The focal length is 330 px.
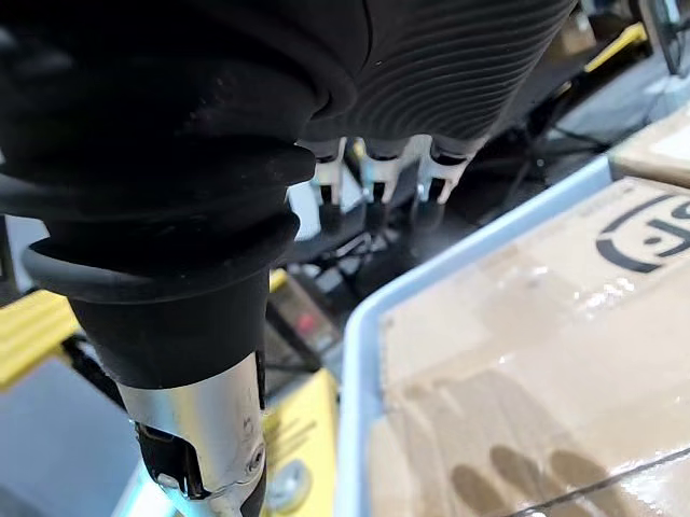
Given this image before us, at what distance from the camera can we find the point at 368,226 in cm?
18.4

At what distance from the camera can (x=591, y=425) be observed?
17.7cm

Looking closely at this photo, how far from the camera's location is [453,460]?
0.20m

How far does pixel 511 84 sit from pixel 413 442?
22.4 centimetres

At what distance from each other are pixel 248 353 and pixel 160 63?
54mm

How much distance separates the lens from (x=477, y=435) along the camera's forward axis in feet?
0.67

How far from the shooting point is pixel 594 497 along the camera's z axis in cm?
15.1

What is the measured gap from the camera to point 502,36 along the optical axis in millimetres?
62

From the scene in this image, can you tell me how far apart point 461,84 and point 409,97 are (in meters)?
0.01

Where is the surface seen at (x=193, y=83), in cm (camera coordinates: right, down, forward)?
(-1.9, -2.5, 4.3)

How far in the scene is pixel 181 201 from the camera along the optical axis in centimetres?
4.7

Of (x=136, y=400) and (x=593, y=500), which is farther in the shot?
(x=593, y=500)

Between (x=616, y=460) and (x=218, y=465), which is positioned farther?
(x=616, y=460)

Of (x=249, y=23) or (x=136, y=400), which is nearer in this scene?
(x=249, y=23)

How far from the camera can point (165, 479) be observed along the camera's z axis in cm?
8.0

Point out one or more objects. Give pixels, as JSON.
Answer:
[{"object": "cardboard box", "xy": [539, 344]}]

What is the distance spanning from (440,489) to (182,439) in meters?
0.18

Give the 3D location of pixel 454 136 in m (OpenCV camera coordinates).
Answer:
(0.033, -0.039, 0.093)
